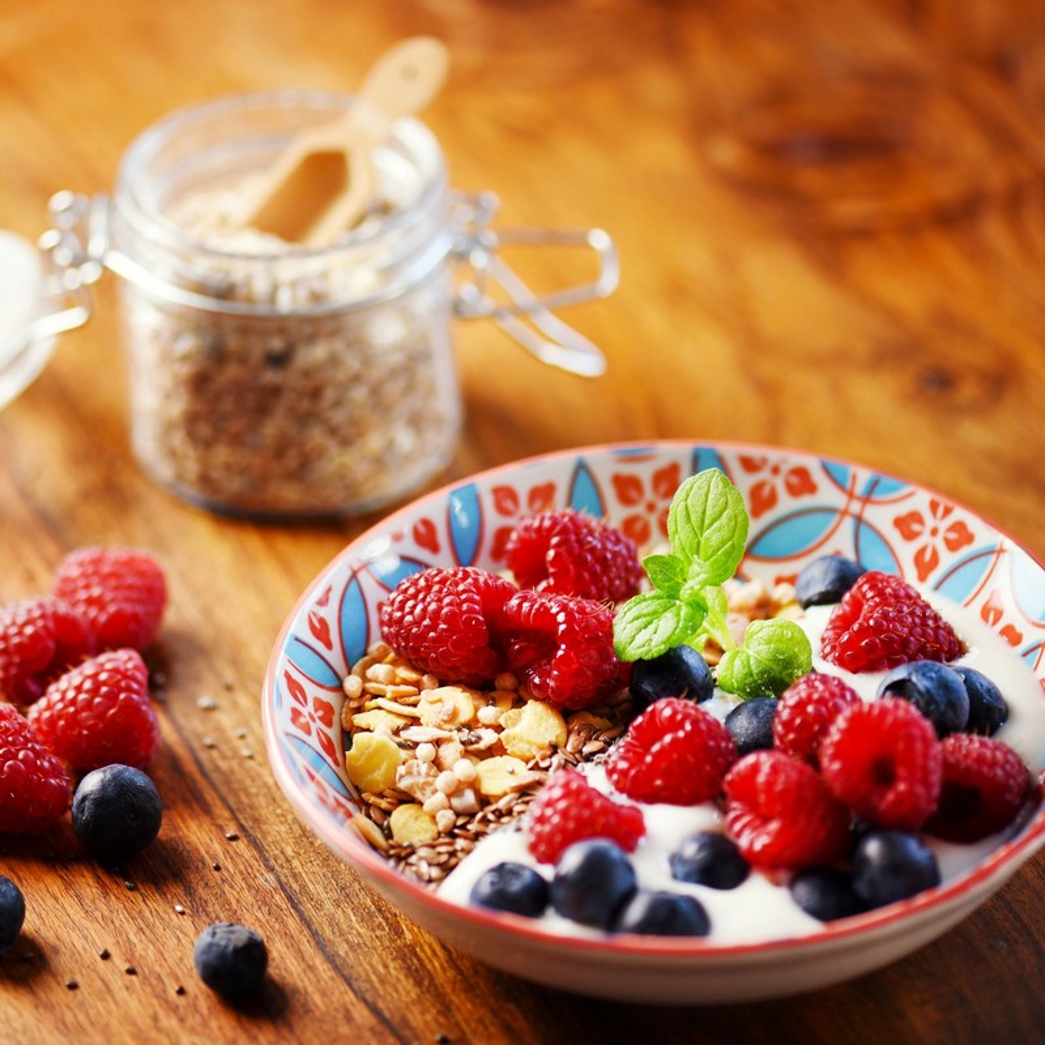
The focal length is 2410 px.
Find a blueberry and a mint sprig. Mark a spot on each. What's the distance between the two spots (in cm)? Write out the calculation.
Blueberry: at (116, 813), depth ≈ 44.7 cm
Mint sprig: at (706, 598), depth ≈ 45.0 cm
Difference across the image ≈ 11.7 cm
Depth difference = 45.0 - 44.7 = 0.3 cm
Straight-line distance = sqrt(difference across the image^2 + depth difference^2) = sqrt(11.7^2 + 0.3^2) = 11.7 cm
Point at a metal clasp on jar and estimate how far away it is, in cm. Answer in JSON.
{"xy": [517, 295], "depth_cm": 60.4}
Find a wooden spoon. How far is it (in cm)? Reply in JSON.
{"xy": [345, 149], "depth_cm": 54.7}
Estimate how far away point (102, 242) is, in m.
0.549
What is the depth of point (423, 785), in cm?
43.5
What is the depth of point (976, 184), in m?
0.649
